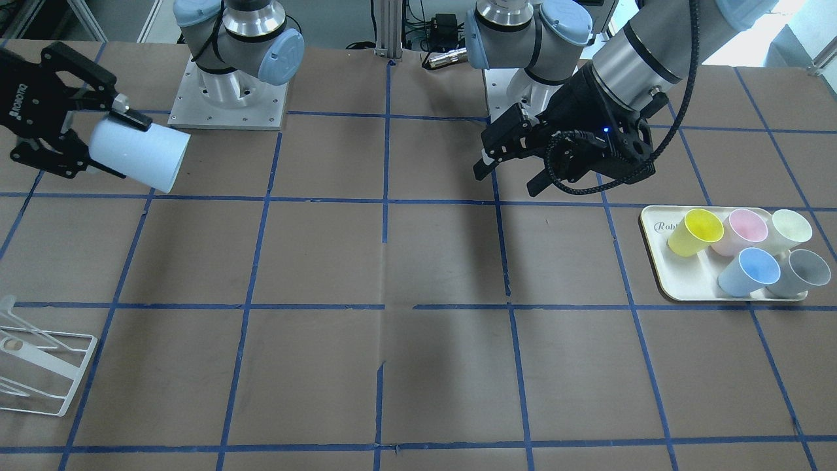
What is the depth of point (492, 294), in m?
0.872
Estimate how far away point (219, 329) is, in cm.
81.6
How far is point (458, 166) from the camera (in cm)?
102.8
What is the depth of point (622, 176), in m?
0.419
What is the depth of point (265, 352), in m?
0.800
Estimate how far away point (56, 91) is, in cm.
45.3
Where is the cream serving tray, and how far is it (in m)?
(695, 277), 0.907 m
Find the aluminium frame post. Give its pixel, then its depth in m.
(389, 13), 1.093 m
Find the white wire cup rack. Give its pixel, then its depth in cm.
(40, 373), 76.1 cm
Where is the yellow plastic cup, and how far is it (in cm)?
(698, 228), 92.1 cm
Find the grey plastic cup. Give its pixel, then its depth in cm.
(801, 273), 87.5 cm
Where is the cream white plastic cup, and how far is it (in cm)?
(786, 229), 92.1 cm
